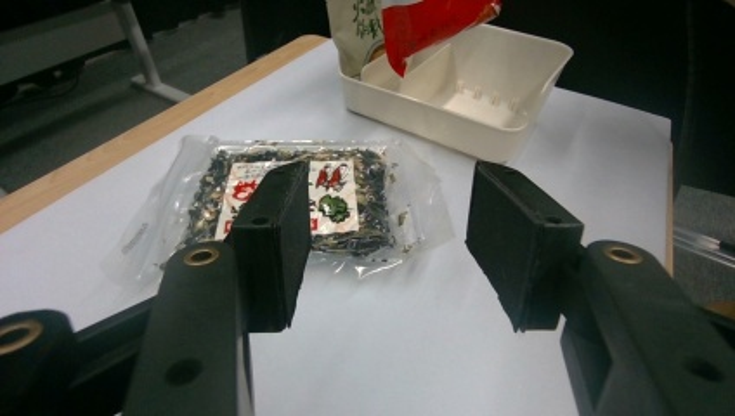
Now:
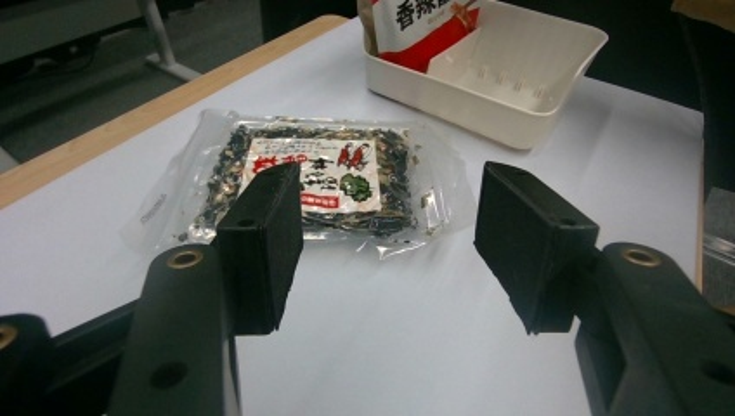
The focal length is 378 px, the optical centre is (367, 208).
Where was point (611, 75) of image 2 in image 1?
[582, 85]
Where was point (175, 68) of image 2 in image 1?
[162, 89]
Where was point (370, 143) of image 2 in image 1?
[348, 163]
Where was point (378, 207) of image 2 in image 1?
[356, 227]
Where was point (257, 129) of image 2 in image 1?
[237, 153]
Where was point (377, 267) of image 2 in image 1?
[356, 287]
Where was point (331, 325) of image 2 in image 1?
[312, 346]
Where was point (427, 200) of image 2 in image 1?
[404, 217]
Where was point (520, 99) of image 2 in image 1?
[494, 114]
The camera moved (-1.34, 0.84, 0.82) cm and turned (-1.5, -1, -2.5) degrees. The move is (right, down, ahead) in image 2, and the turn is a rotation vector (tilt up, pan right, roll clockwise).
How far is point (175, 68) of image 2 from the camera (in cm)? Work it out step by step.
Match in image 1: (162, 89)
Lens distortion: small
Corrected for the turn = (162, 89) rotated by (1.5, 1, 2.5) degrees = (174, 70)
Parallax in y = 70 - 68 = 2 px, too small to triangulate
Estimated depth ≈ 170.8 cm
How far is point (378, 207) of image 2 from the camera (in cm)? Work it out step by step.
Match in image 1: (356, 227)
Lens distortion: small
Corrected for the turn = (356, 227) rotated by (1.5, 1, 2.5) degrees = (362, 217)
Parallax in x = 362 - 378 = -16 px
Pixels from centre = 362 - 367 = -5 px
Depth = (focal length * move right - pixels from centre * move ahead) / parallax = (378 * (-1.34) - (-5) * 0.82) / (-16) = (-506.52 - (-4.1)) / (-16) = -502.42 / (-16) = 31.4 cm
